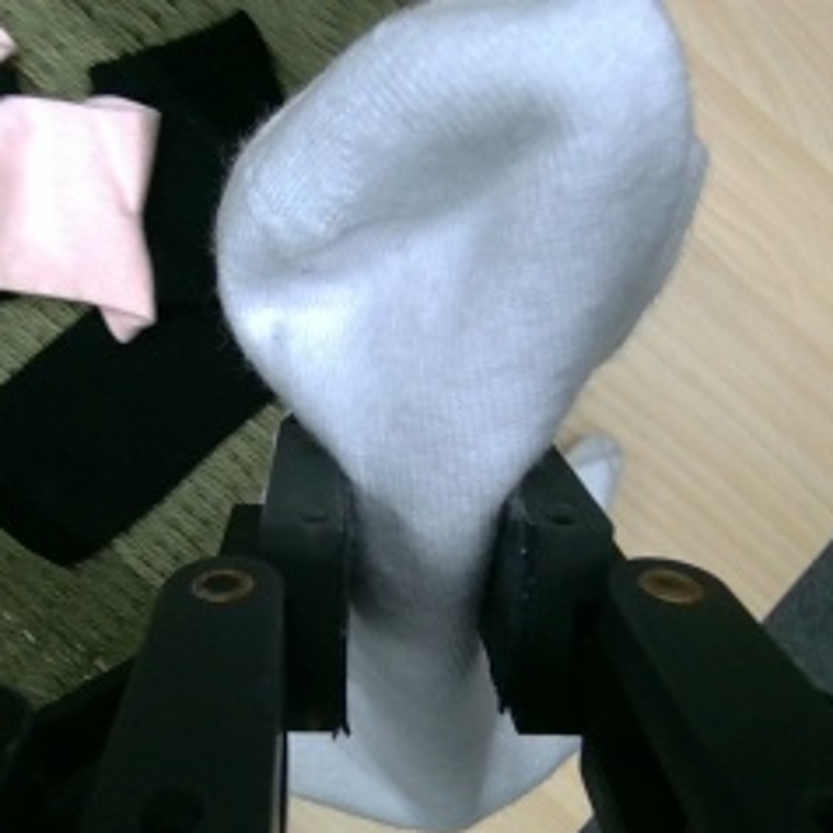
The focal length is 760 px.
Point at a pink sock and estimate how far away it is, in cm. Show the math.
Pixel: (12, 218)
Opposite edges: (3, 288), (41, 100)
Size in pixels = √((41 - 3)² + (288 - 100)²) = 192 px
True size ≈ 7.7 cm
Depth = focal length × true size / size in pixels = 760 × 7.7 / 192 = 30.5 cm
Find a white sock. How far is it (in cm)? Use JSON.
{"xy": [467, 187], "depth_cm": 8.1}
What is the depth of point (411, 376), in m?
0.09
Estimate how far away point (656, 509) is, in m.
0.34
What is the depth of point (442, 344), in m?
0.08
